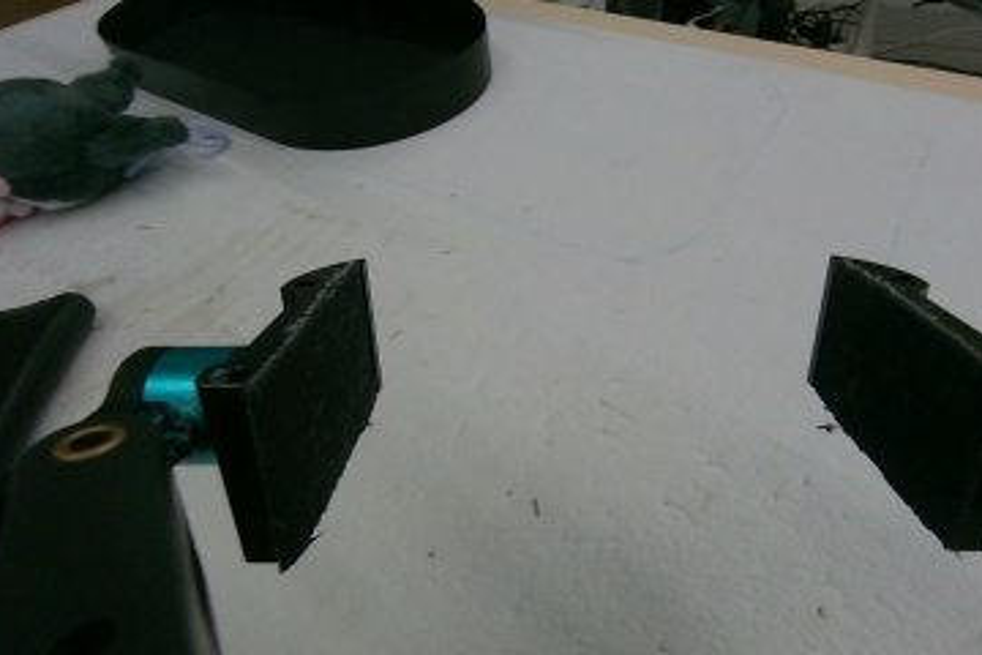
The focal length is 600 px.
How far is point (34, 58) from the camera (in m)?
0.443
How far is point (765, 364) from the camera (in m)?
0.200
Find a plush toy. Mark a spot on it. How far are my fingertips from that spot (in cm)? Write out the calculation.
Where the fingertips would meet: at (594, 361), depth ≈ 11.2 cm
Plush toy: at (61, 146), depth ≈ 27.3 cm
Ahead = object depth - fingertip depth = 27.3 - 11.2 = 16.1 cm
Right of the fingertips ≈ -23.4 cm
Down from the fingertips ≈ -9.0 cm
Distance = √(ahead² + right² + down²) = √(16.1² + (-23.4)² + (-9.0)²) = 29.8 cm
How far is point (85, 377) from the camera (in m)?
0.221
